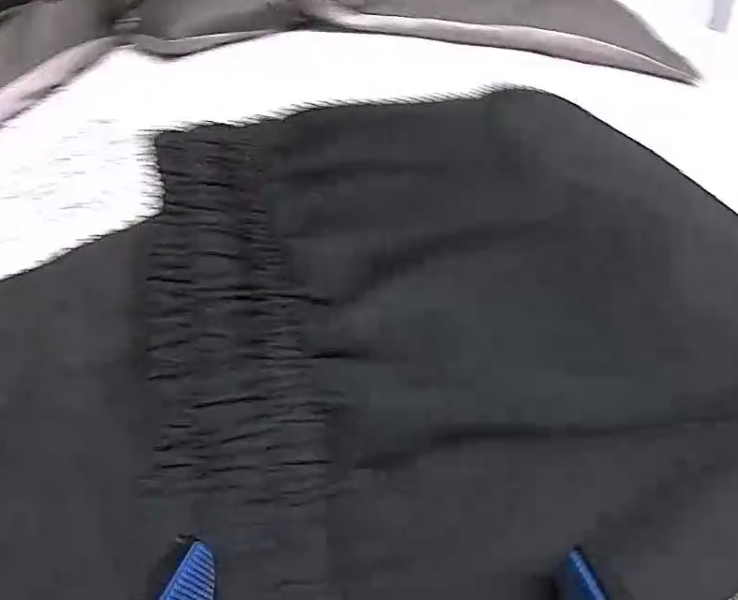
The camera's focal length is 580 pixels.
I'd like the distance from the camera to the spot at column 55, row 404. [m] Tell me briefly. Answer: Roughly 0.153 m from the viewpoint.
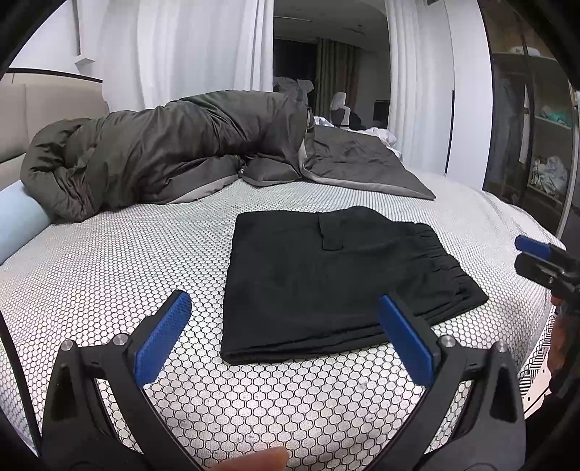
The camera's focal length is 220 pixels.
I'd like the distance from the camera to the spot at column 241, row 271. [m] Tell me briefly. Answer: Roughly 0.258 m from the viewpoint.
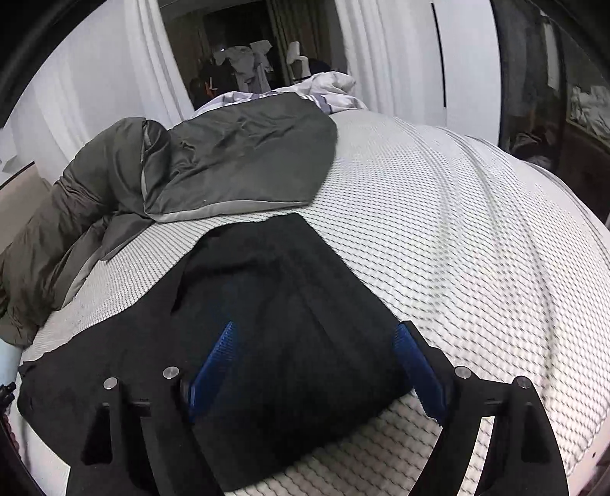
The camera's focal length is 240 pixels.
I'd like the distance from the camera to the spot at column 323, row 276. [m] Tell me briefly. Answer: Roughly 0.228 m from the viewpoint.
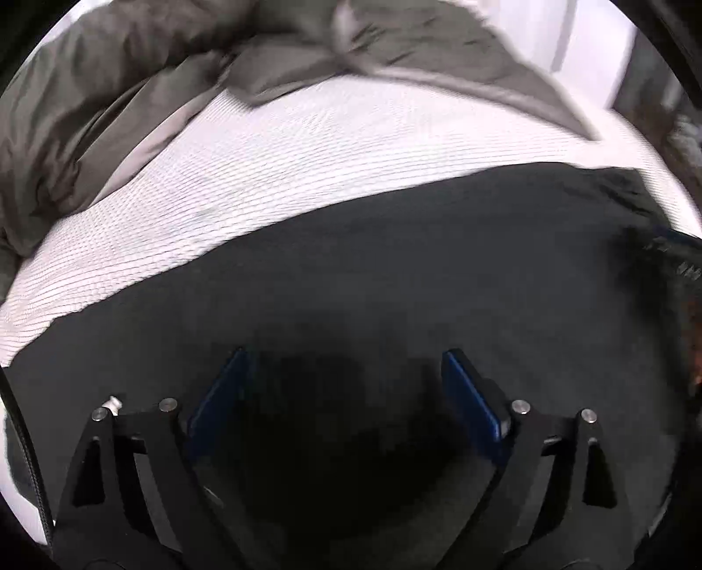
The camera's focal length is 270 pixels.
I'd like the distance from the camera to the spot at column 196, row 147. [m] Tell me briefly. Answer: Roughly 0.275 m from the viewpoint.
